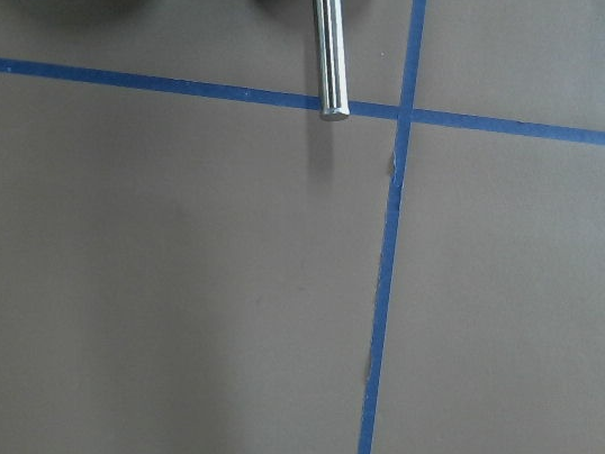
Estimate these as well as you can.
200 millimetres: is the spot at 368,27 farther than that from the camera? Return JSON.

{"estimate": true}

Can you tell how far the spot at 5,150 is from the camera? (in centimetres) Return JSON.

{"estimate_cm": 37.1}

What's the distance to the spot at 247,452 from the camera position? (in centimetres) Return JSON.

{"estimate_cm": 39.1}

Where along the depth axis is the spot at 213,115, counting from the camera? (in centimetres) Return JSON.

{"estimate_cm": 37.9}

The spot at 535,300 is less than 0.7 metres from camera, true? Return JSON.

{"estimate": true}

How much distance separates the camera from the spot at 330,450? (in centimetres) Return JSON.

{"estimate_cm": 39.4}

